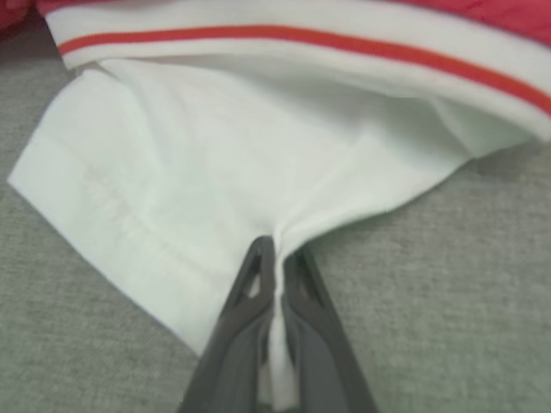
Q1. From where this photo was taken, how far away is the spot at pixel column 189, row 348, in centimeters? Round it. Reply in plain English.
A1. About 9cm.

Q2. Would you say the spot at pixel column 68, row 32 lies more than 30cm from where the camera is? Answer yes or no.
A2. no

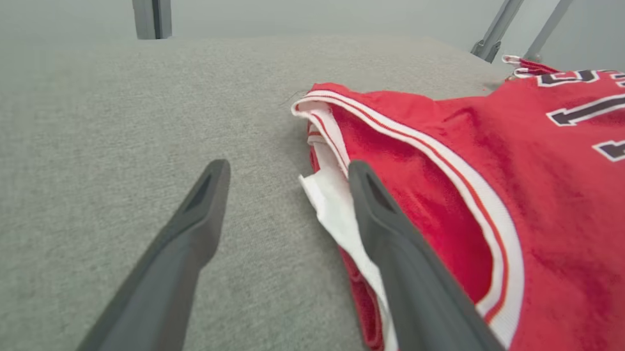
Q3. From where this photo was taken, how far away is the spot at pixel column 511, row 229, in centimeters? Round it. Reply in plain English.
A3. About 15cm.

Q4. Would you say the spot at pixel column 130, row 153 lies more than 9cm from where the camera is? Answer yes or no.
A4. yes

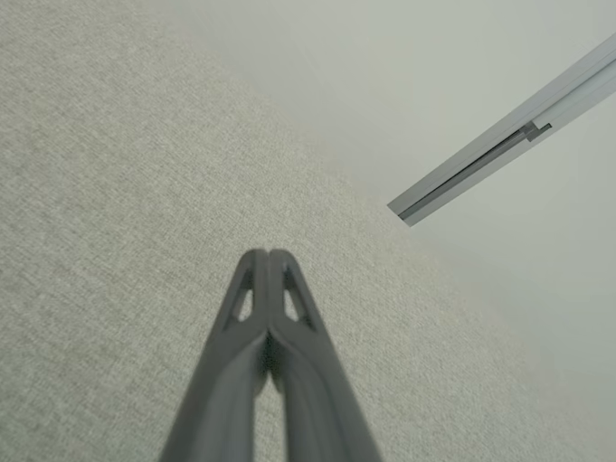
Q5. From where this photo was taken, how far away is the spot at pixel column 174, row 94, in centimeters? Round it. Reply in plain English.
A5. About 29cm.

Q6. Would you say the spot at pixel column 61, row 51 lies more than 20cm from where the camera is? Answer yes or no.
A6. yes

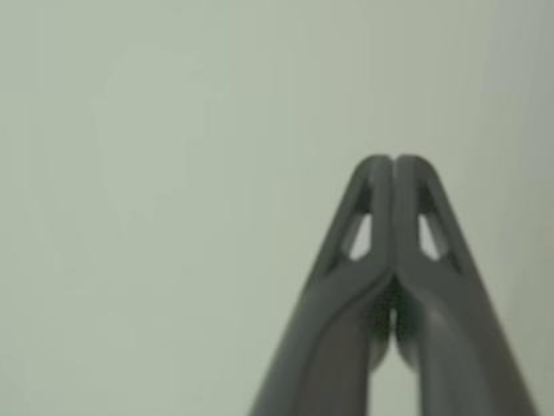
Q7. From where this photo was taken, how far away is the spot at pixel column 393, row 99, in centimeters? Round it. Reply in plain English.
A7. About 77cm.

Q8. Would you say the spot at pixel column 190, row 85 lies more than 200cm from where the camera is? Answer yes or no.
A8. no

